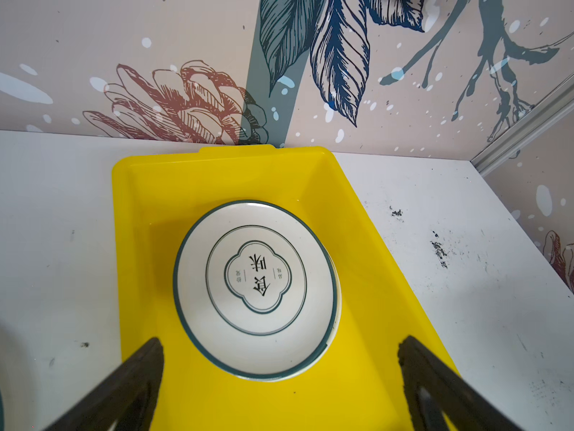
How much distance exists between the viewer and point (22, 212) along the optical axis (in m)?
0.26

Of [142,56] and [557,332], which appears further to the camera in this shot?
[557,332]

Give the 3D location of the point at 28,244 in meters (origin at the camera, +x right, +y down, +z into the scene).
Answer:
(-0.269, 0.028, 0.244)

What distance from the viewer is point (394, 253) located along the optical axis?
1.295ft

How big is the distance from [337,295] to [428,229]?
0.27m

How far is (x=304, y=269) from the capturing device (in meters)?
0.29

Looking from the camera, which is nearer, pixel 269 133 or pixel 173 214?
pixel 173 214

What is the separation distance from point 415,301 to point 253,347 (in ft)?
0.52

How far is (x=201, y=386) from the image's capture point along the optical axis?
22.6 centimetres

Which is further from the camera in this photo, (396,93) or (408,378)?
(396,93)

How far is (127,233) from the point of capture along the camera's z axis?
18.4 centimetres

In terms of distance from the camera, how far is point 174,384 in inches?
8.67

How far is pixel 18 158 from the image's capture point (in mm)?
284

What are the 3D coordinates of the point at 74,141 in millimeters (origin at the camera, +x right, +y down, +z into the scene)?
(-290, -94, 319)

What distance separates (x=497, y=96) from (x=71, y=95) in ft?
2.45

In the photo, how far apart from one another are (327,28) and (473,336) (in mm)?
453

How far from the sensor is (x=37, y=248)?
244 millimetres

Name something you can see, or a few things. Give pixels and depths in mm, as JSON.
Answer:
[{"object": "plate", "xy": [256, 287], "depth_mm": 260}]
